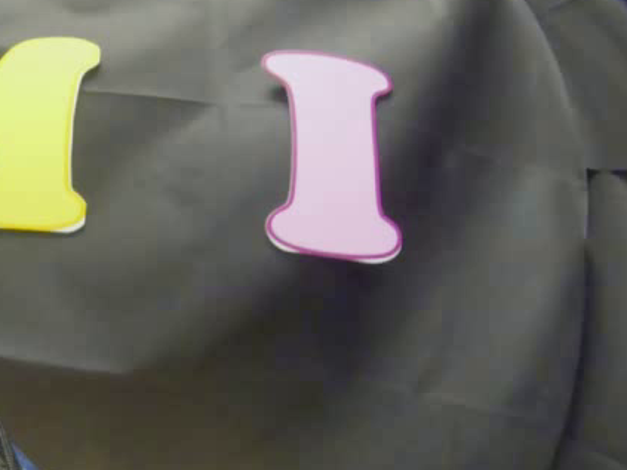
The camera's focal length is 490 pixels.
(1) Is the spot at x=349, y=67 nearer the camera than the spot at x=181, y=347 is? True or false?
Solution: False
(2) Distance from the spot at x=214, y=149 to the spot at x=349, y=67? Give it in inches. Just the number.
Solution: 9.1
(3) Guess how far the spot at x=245, y=237 is from the lens. Give it in inches. Just the number.
Solution: 21.7
